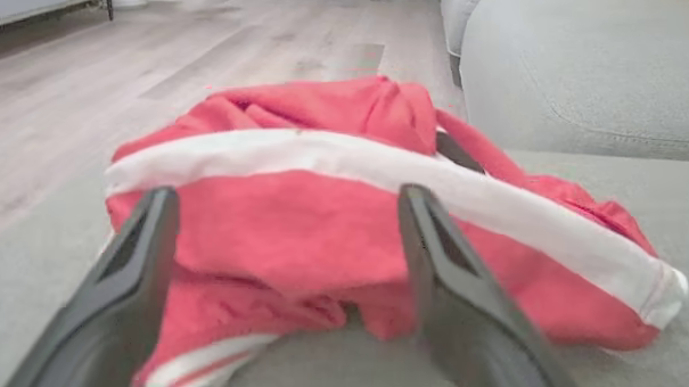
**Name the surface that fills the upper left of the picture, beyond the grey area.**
A wood-look floor

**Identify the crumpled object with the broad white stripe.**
It is a red garment with white trim.

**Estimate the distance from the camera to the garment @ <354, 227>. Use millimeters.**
Approx. 206 millimetres.

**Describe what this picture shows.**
A crumpled red and white garment lies on a grey surface between the two dark fingers of a gripper, with a light wood-look floor behind it.

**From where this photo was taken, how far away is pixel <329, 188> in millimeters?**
Approx. 213 millimetres.

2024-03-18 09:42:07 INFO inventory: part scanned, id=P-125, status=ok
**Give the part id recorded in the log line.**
The part id recorded is P-125.

